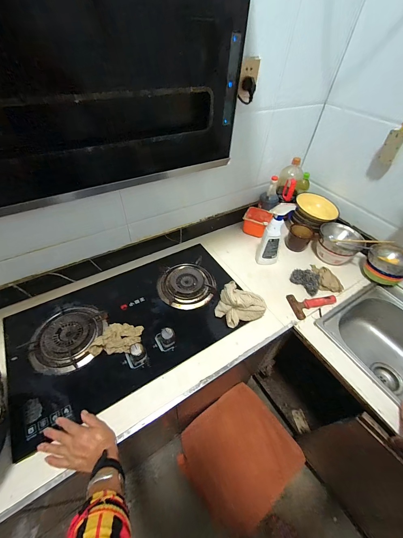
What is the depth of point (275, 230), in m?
0.830
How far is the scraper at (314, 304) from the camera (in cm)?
79.6
